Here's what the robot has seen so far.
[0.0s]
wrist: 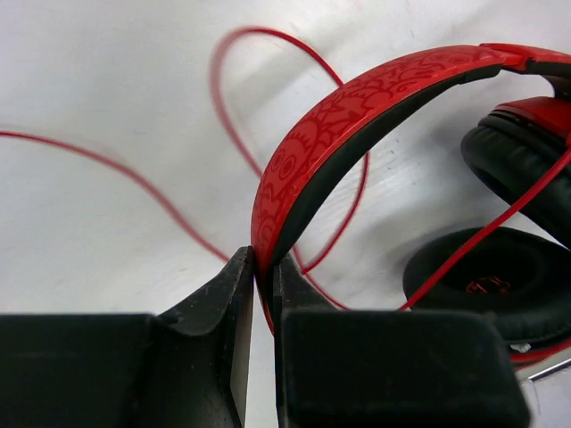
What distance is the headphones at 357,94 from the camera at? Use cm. 11.8
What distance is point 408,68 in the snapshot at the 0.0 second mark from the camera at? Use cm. 11.5
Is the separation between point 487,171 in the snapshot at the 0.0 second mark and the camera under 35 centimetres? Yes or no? Yes.
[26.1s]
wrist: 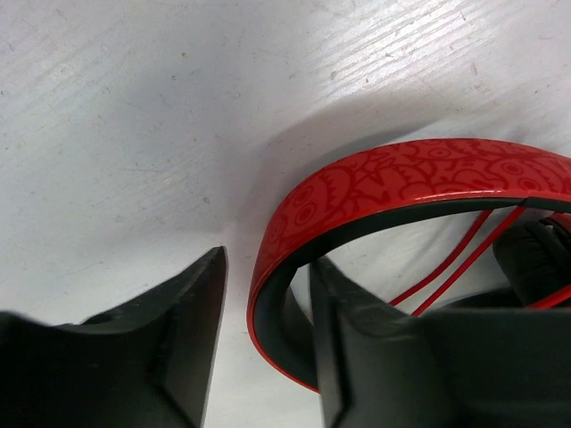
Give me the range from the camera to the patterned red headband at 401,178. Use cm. 10.8
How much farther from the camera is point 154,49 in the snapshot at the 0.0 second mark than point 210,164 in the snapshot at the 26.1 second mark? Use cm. 6.7
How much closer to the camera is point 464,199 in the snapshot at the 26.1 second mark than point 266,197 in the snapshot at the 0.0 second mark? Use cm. 2.7
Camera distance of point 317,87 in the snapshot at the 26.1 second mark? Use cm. 12.6
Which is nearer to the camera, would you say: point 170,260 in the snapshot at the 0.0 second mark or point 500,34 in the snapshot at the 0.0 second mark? point 500,34 in the snapshot at the 0.0 second mark
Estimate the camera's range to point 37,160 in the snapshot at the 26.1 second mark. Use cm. 13.6
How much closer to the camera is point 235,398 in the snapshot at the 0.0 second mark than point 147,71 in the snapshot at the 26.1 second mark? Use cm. 4.2
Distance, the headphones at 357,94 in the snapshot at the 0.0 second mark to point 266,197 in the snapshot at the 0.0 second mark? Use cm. 4.7
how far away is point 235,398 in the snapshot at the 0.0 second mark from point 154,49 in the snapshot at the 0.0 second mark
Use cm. 20.4
